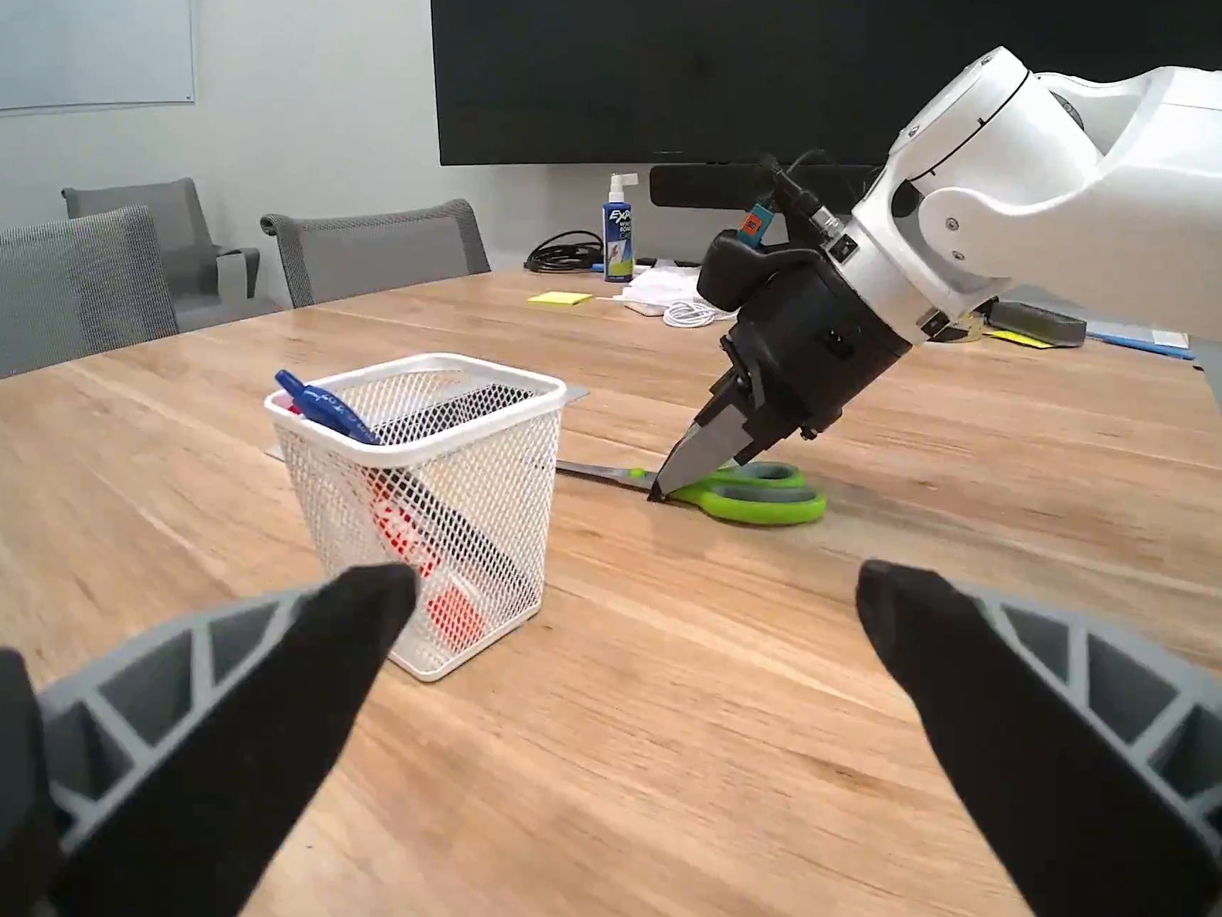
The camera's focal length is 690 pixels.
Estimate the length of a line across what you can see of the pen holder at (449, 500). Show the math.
Actual size: about 13.6 cm
Opposite edges: (403, 359), (498, 637)
Apparent size = sqrt((498 - 403)^2 + (637 - 359)^2) = 294 px
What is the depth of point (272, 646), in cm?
7.6
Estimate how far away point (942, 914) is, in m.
0.18
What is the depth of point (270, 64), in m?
1.94
